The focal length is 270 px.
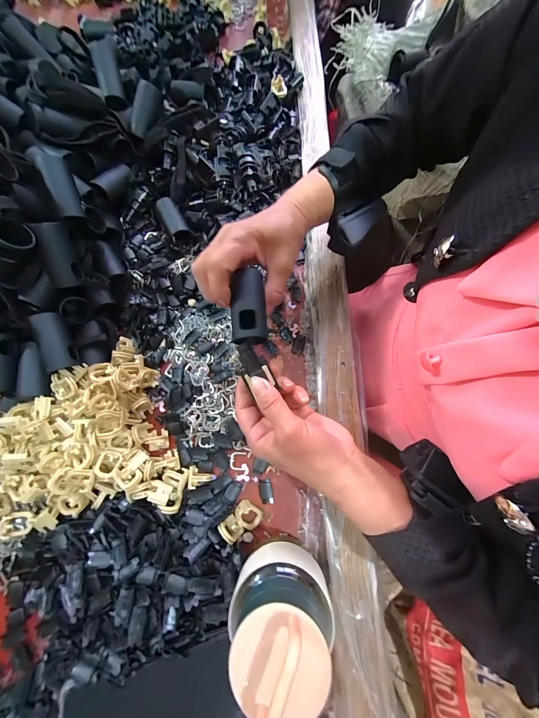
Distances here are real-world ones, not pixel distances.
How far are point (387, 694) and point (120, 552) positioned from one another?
26.1 cm

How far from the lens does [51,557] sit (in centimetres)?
25.5

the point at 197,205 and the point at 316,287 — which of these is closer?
the point at 316,287

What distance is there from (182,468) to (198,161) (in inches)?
15.37

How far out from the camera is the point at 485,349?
0.149m

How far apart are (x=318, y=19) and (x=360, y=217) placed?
58.4 cm

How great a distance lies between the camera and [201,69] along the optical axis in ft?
1.404

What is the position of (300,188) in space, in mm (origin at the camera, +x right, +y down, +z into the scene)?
(29, -161, 253)

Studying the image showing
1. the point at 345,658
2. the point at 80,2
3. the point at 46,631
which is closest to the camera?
the point at 345,658

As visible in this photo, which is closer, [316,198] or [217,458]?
[316,198]

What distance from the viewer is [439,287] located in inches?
7.03

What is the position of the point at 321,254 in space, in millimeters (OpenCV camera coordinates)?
(68, -136, 348)

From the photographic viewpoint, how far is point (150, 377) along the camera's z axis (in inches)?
12.65

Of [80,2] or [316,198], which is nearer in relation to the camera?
[316,198]

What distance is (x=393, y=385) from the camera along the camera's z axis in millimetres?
291

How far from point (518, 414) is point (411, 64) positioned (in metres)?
0.612

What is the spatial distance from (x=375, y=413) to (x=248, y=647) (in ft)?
0.773

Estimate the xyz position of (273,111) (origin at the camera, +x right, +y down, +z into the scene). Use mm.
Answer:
(6, -365, 393)

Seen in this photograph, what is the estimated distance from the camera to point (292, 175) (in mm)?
379

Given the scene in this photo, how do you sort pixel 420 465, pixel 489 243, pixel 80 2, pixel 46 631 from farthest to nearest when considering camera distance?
pixel 80 2, pixel 46 631, pixel 420 465, pixel 489 243

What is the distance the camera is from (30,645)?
0.254 m

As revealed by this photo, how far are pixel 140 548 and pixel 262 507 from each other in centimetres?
11.8

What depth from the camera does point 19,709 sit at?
23.4 cm
